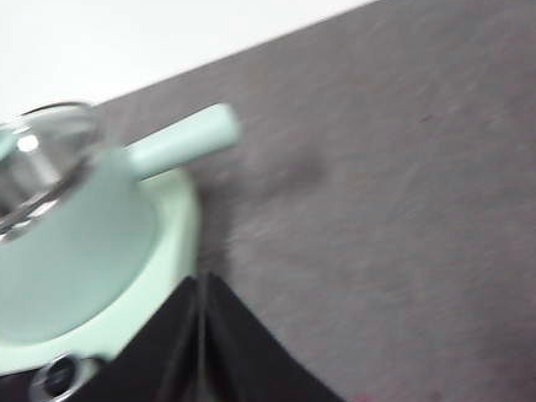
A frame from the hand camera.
[request] Distance of the steamer at (x=60, y=253) from the gripper fingertips?
[reply] 230 millimetres
